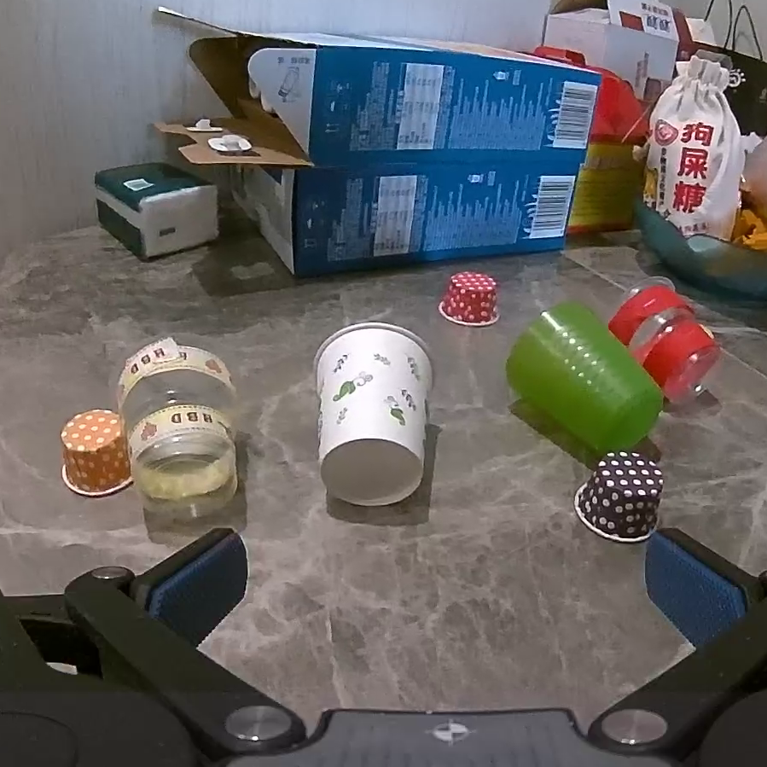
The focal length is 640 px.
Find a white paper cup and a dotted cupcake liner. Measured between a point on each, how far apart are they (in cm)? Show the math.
White paper cup: pixel (373, 416), depth ~ 30.0 cm
Dotted cupcake liner: pixel (618, 496), depth ~ 31.3 cm
Gap in the image plane ~ 12.9 cm
Depth gap = 31.3 - 30.0 = 1.3 cm
Distance = sqrt(gap in the image plane**2 + depth gap**2) = sqrt(12.9**2 + 1.3**2) = 13.0 cm
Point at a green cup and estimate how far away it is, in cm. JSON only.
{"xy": [583, 377], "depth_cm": 36.0}
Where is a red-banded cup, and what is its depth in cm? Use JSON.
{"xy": [665, 338], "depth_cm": 41.9}
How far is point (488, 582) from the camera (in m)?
0.290
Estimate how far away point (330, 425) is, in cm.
30.6
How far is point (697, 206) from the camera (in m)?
0.563
